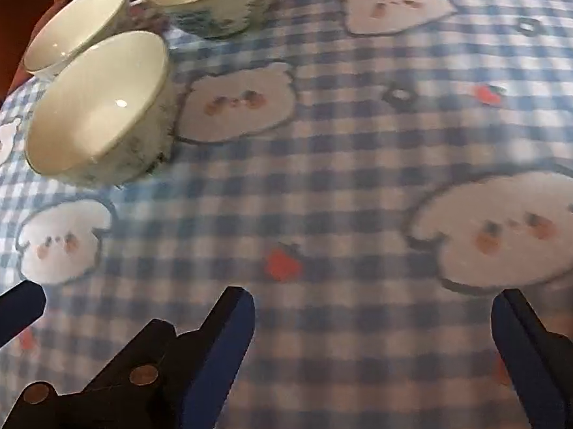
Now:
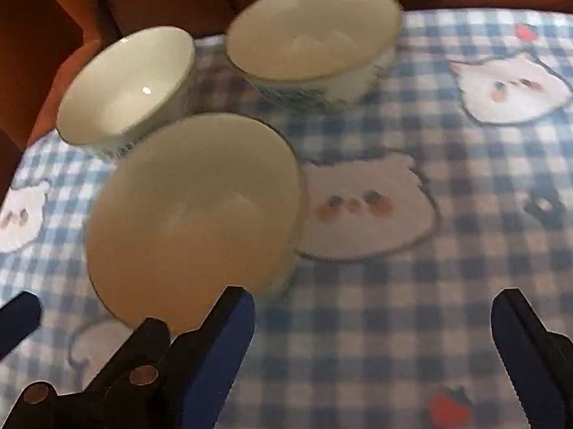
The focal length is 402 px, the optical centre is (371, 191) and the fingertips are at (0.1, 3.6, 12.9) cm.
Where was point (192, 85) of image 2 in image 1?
[125, 22]
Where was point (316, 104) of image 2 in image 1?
[209, 24]
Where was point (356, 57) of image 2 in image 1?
out of view
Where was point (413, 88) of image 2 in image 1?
[305, 14]
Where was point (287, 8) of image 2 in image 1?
out of view
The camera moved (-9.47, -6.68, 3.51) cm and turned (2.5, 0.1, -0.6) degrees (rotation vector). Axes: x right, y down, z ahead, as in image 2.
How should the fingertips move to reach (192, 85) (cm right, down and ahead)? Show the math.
In image 1: (125, 22)
Lens distortion: too large to triangulate
Depth by eye ≈ 25.8 cm
Right of the camera ≈ -12.7 cm
Down from the camera ≈ -7.5 cm
Offset = (right, down, depth) − fingertips = (-12.7, -7.5, 25.8) − (0.1, 3.6, 12.9) = (-12.8, -11.1, 12.9) cm
Would closing now pinch that exact spot? no
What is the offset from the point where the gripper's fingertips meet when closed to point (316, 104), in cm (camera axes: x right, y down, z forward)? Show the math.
In image 1: (209, 24)
Lens distortion: too large to triangulate
Depth by eye ≈ 25.7 cm
Right of the camera ≈ -3.6 cm
Down from the camera ≈ -5.7 cm
Offset = (right, down, depth) − fingertips = (-3.6, -5.7, 25.7) − (0.1, 3.6, 12.9) = (-3.7, -9.3, 12.8) cm
Would closing now pinch that exact spot? no
